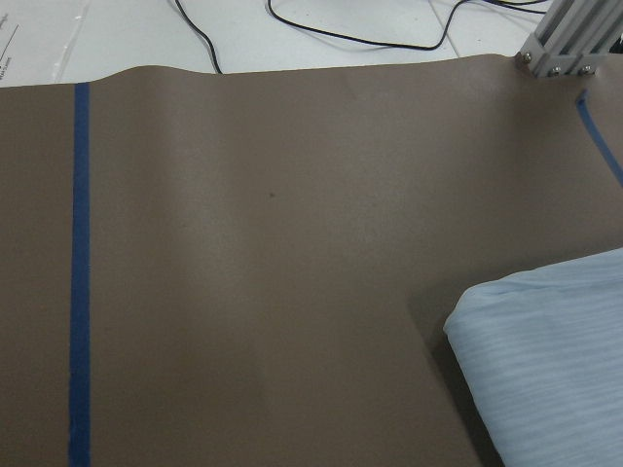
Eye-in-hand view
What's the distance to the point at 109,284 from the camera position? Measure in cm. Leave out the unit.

26

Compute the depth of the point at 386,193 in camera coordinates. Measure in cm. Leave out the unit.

32

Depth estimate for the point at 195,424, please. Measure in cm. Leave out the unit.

23

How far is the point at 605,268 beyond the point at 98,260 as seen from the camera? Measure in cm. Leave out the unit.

4

